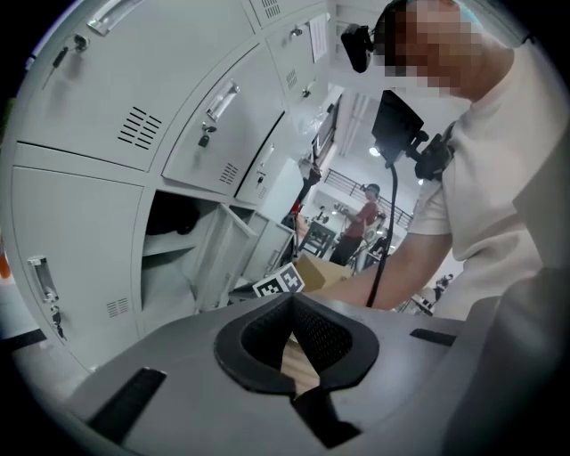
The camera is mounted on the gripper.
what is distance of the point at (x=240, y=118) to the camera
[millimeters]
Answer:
309 millimeters
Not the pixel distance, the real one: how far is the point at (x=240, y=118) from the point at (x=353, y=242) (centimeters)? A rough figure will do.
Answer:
172 centimeters
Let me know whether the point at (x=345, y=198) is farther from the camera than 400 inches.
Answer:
no
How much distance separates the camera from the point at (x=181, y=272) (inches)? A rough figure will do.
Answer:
21 inches
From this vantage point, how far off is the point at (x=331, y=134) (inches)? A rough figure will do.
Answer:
183 inches
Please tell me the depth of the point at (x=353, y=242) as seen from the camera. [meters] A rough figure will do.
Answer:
1.64 meters
